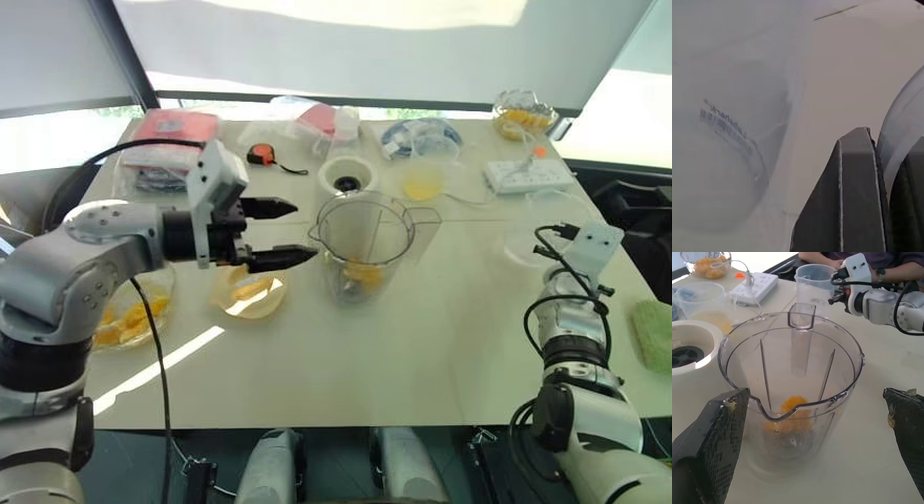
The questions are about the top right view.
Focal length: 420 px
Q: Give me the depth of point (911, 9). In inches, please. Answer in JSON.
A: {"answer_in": 12.0}
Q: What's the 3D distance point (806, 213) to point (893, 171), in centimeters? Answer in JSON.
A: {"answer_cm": 1.8}
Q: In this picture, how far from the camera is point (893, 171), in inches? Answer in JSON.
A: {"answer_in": 2.9}
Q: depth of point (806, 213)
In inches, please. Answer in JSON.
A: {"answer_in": 2.7}
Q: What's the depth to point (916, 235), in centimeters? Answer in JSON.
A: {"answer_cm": 6.3}
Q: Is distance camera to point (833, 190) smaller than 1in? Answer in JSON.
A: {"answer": false}
